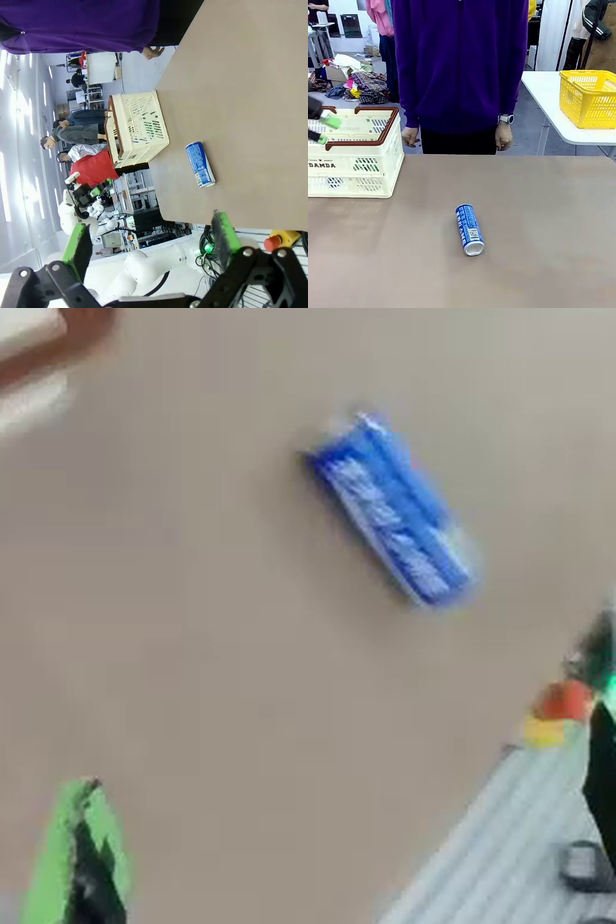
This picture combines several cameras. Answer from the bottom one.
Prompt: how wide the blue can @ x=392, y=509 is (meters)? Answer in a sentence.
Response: From the image, the width of the blue can @ x=392, y=509 is estimated at 0.054 m.

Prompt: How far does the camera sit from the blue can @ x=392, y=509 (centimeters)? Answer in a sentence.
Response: The camera is separated from the blue can @ x=392, y=509 by 54.7 cm.

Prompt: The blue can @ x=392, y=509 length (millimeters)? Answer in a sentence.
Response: The overall length of the blue can @ x=392, y=509 works out to 134 mm.

